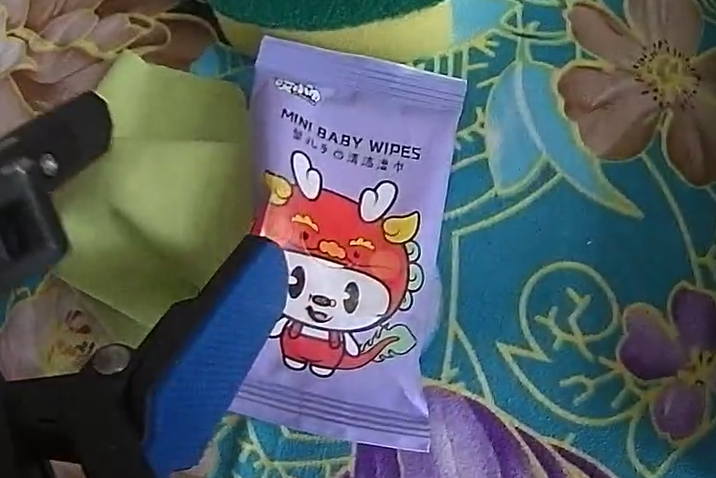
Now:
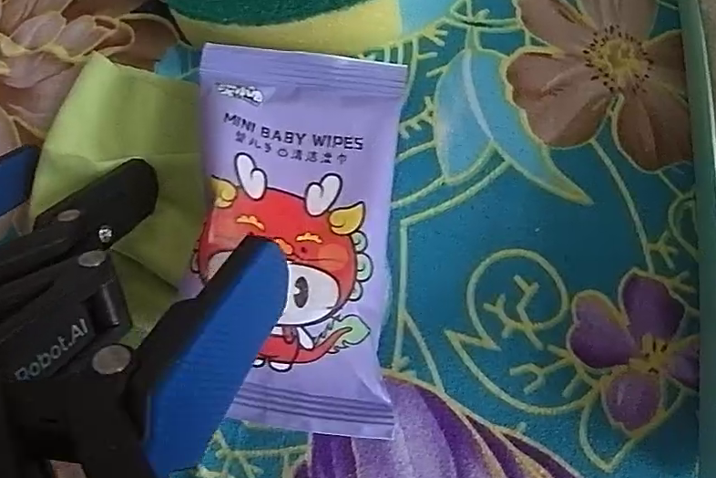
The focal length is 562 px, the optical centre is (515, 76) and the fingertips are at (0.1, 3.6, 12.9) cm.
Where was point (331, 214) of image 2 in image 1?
[385, 221]
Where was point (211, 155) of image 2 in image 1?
[266, 151]
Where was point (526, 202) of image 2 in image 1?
[578, 215]
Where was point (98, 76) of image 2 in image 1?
[130, 74]
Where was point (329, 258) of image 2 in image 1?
[381, 265]
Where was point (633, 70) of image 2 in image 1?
[681, 86]
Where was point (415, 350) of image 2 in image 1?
[466, 362]
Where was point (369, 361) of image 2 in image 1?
[412, 372]
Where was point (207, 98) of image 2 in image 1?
[262, 94]
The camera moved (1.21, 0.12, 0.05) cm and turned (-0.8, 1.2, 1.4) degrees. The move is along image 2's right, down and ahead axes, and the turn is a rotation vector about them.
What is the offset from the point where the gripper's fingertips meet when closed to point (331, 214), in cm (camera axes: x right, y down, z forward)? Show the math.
Match in image 1: (385, 221)
Lens distortion: too large to triangulate
Depth: about 13.4 cm
Right of the camera: about -4.7 cm
Down from the camera: about 3.5 cm
Offset = (right, down, depth) - fingertips = (-4.7, 3.5, 13.4) - (0.1, 3.6, 12.9) = (-4.8, -0.1, 0.5) cm
Between the fingers? maybe
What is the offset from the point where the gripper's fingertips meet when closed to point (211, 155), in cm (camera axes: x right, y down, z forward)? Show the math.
Match in image 1: (266, 151)
Lens distortion: too large to triangulate
Depth: about 12.8 cm
Right of the camera: about -7.8 cm
Down from the camera: about 2.0 cm
Offset = (right, down, depth) - fingertips = (-7.8, 2.0, 12.8) - (0.1, 3.6, 12.9) = (-7.9, -1.6, -0.1) cm
Between the fingers? no
